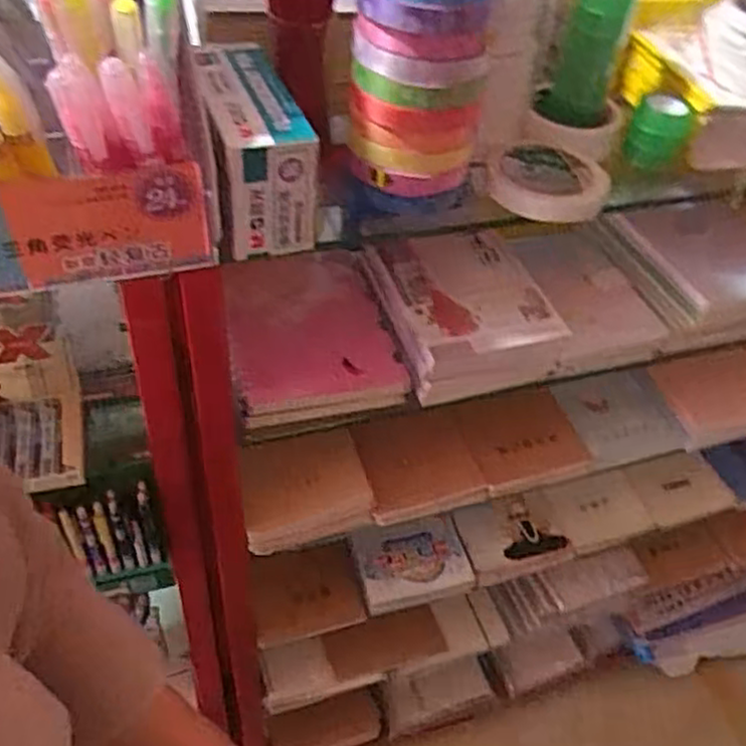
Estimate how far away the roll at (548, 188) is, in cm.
64.1
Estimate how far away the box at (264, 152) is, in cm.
55.0
